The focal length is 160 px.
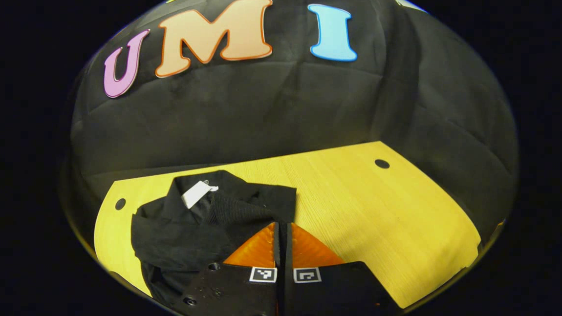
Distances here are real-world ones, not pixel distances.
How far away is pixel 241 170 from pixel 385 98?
0.55 m

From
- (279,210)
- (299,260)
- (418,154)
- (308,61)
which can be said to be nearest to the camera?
(299,260)

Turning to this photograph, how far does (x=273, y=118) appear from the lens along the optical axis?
40.0 centimetres

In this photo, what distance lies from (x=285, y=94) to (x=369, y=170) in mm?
314

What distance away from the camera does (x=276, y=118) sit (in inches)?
15.76

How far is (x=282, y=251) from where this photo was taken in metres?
0.09

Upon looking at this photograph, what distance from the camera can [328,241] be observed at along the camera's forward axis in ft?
0.66

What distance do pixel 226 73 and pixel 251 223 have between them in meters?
0.38

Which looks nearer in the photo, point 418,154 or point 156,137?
point 156,137

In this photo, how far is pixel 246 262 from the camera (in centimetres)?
7.3

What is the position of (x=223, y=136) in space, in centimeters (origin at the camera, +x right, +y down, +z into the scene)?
(-15.7, -6.8, 39.9)

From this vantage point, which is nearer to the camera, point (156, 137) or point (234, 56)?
point (234, 56)

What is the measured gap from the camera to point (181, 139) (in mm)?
382

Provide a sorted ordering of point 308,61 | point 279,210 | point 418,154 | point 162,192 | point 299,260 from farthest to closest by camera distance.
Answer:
point 418,154
point 308,61
point 162,192
point 279,210
point 299,260

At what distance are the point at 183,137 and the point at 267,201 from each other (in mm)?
321

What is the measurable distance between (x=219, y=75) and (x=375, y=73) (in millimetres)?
480

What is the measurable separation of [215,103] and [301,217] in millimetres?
361

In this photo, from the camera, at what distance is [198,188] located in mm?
307

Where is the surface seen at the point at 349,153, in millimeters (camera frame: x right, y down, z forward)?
(203, -17, 429)

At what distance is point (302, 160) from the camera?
403mm

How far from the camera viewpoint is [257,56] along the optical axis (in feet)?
1.01

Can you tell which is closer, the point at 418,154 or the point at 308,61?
the point at 308,61

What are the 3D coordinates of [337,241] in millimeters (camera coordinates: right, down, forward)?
(88, 148, 198)
